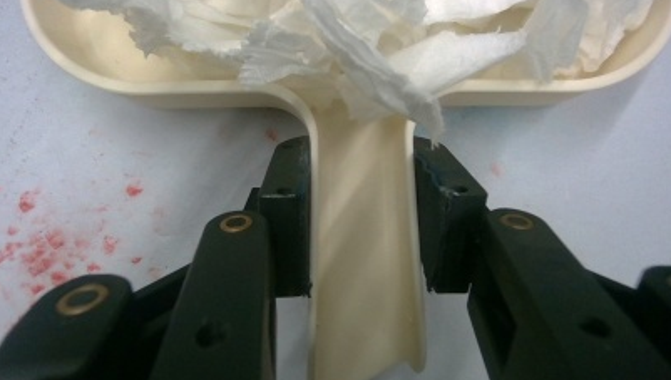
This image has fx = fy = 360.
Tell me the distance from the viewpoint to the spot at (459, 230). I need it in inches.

2.9 inches

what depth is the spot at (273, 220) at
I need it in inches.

2.9 inches

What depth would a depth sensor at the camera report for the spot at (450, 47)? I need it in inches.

2.9 inches

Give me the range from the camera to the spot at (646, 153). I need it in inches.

4.5 inches

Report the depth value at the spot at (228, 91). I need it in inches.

3.5 inches

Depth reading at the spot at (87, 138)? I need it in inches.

4.4 inches

